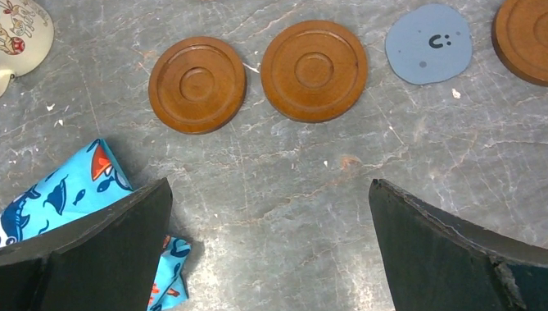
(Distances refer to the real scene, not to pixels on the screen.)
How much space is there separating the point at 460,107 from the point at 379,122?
78 mm

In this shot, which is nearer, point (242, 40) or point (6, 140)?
point (242, 40)

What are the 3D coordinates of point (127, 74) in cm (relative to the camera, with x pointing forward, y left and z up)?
(40.7, 17.0, 9.4)

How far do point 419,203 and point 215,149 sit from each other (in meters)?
0.285

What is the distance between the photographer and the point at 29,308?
65 millimetres

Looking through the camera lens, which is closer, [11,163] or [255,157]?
[255,157]

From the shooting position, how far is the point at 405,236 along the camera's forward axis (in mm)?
111

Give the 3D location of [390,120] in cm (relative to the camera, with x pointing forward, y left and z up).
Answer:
(35.0, -11.5, 3.5)

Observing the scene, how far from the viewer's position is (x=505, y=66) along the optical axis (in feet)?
1.116

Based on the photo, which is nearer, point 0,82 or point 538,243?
point 538,243

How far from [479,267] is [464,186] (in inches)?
11.51

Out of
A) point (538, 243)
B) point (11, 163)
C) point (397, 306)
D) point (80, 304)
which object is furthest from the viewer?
point (11, 163)

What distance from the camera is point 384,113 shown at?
352 millimetres

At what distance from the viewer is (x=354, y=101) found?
34.9 cm

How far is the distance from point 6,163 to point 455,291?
19.32 inches

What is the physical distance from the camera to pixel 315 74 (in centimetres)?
36.3

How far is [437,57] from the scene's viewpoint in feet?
1.149

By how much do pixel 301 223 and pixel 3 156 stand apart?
362mm

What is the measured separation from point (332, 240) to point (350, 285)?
0.044 metres

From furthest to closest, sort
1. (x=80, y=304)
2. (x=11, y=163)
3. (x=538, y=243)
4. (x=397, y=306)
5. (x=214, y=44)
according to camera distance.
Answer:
(x=11, y=163) → (x=214, y=44) → (x=538, y=243) → (x=397, y=306) → (x=80, y=304)

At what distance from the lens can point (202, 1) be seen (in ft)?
1.334

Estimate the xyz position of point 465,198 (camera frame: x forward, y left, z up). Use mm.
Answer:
(328, -178, -40)

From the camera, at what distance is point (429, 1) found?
36.3cm
